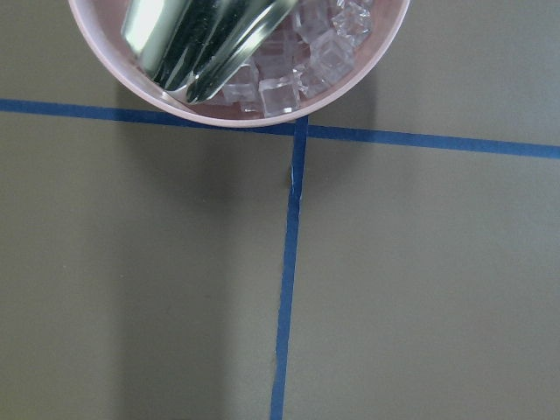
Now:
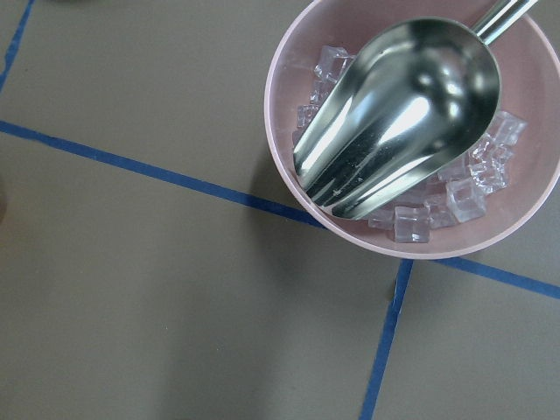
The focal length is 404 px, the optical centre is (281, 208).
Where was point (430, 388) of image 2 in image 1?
[345, 267]
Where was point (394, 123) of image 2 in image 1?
out of view
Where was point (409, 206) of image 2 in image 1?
[276, 77]
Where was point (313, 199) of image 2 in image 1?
[165, 87]
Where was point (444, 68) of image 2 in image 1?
out of view
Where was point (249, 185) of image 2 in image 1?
[113, 97]
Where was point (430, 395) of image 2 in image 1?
[345, 273]
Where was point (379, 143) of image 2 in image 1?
[219, 8]
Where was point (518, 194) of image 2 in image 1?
[381, 34]
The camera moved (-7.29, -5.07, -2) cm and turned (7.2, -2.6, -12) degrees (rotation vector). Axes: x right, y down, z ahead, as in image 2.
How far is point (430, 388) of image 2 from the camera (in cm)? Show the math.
Match in image 1: (345, 267)
Lens distortion: small
Corrected for the turn = (345, 267) rotated by (-7.2, 2.6, 12) degrees = (346, 335)
Parallax in x = 346 − 430 = -84 px
Pixels from centre = 346 − 281 = 65 px
Depth = (focal length × move right − pixels from centre × move ahead) / parallax = (404 × (-7.29) − 65 × (-2)) / (-84) = (-2945.16 − (-130)) / (-84) = -2815.16 / (-84) = 33.5 cm
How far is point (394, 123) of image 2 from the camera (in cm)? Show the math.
Match in image 1: out of view, so can't triangulate
Estimated depth ≈ 28.4 cm
